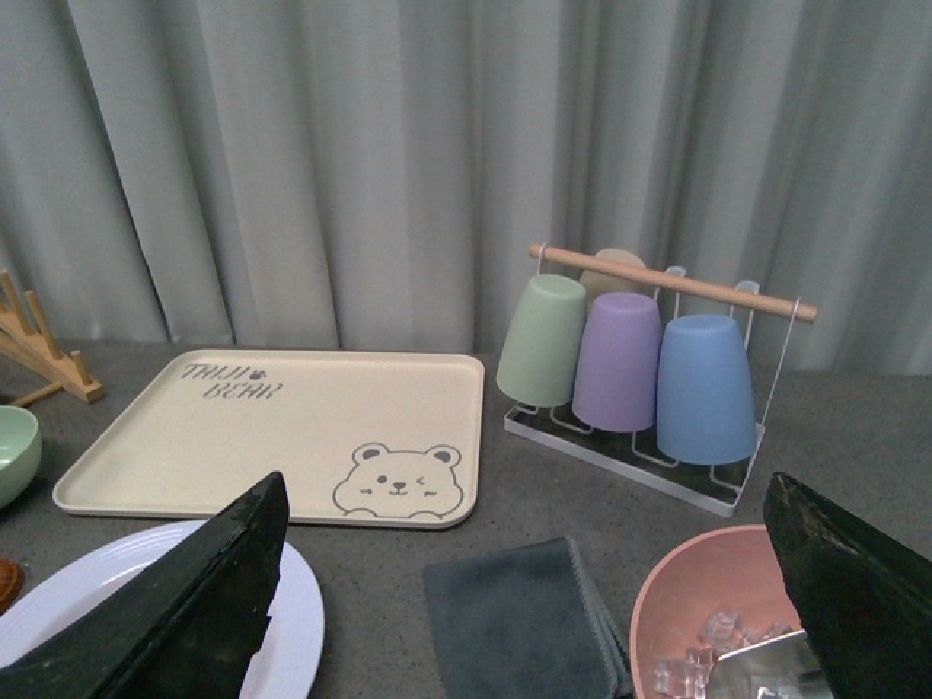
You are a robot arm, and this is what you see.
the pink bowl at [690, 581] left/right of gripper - Right.
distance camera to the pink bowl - 355 mm.
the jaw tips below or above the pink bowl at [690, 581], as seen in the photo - Above.
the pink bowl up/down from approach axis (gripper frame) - Down 228 mm.
